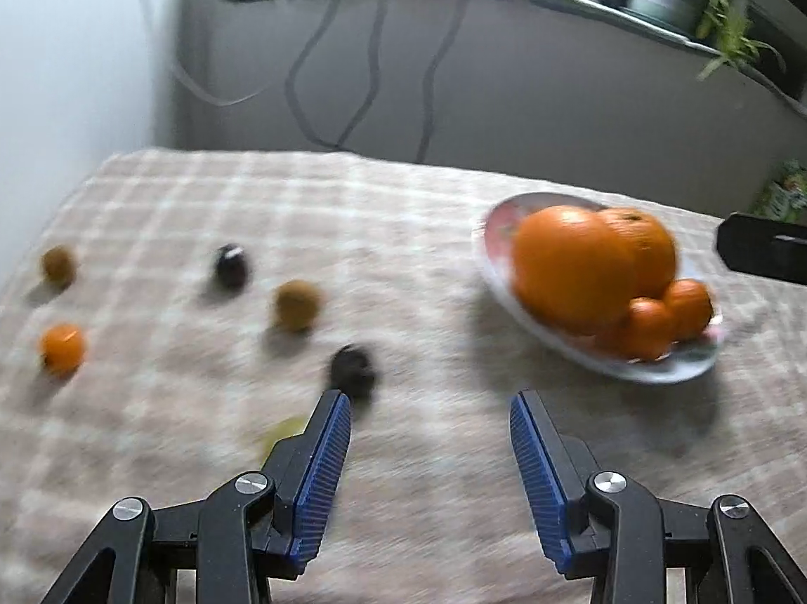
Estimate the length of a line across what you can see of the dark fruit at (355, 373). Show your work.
Actual size ≈ 2.3 cm
Edge pixels: (331, 361), (375, 383)
Size in pixels = √((375 - 331)² + (383 - 361)²) = 49 px
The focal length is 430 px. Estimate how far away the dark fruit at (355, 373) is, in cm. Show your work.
Distance from the camera = focal length · actual size / size in pixels = 430 · 2.3 / 49 = 20.2 cm
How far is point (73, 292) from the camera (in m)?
0.204
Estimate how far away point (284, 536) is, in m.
0.067
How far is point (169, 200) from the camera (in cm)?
28.5
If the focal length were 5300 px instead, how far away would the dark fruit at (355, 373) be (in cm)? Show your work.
Distance from the camera = focal length · actual size / size in pixels = 5300 · 2.3 / 49 = 248.8 cm
